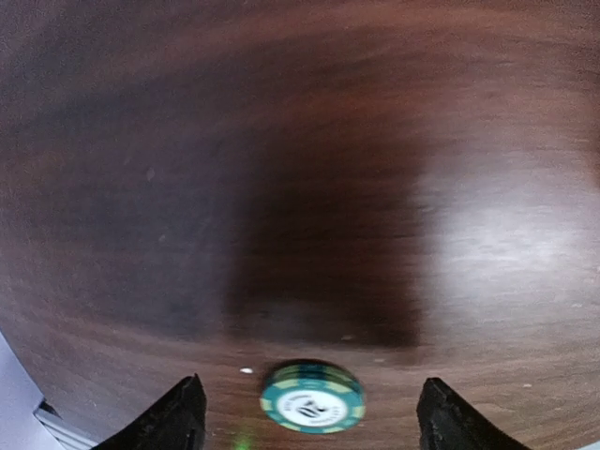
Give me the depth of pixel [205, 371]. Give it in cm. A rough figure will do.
12 cm.
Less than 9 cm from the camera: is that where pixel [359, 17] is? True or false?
True.
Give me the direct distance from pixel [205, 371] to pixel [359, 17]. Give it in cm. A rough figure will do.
13 cm.
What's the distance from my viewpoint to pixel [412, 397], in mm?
113 mm.
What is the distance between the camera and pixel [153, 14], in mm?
64 mm.
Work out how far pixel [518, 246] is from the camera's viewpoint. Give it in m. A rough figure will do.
0.08 m.
